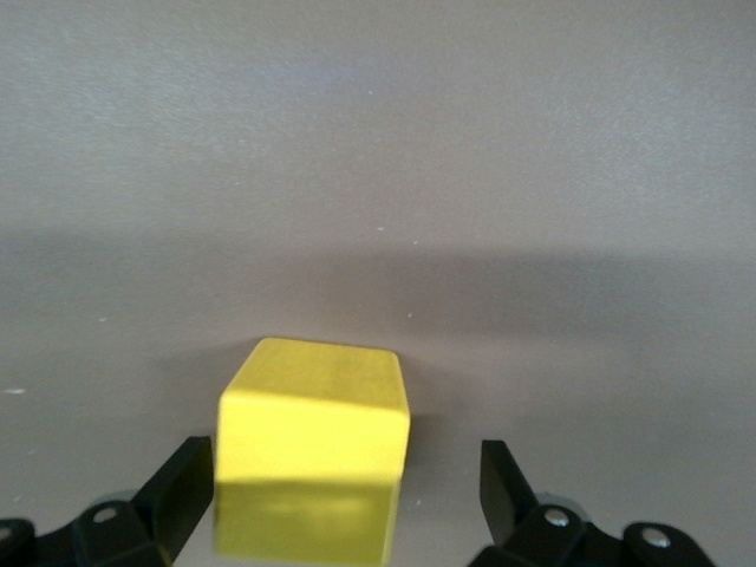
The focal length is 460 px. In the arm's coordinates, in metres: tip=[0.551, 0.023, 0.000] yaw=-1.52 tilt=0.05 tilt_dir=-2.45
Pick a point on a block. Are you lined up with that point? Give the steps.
Block: pixel (314, 438)
Spot straight below the gripper: (350, 451)
Gap right in the picture ≈ -0.008 m
Gap up in the picture ≈ 0.028 m
Picture right, in the arm's axes = (cos(yaw), sin(yaw)) = (cos(-1.52), sin(-1.52)) = (0.051, -0.999)
Picture up, in the arm's axes = (-sin(yaw), cos(yaw)) = (0.999, 0.051)
Move = gap right × picture right + gap up × picture up = -0.008 × (0.051, -0.999) + 0.028 × (0.999, 0.051) = (0.028, 0.009) m
Goal = tip + move = (0.551, 0.023) + (0.028, 0.009) = (0.579, 0.032) m
Length of the move = √(0.028² + 0.009²) = 0.029 m
Lined up (within 0.02 m)? 0.029 ≥ 0.02, so no
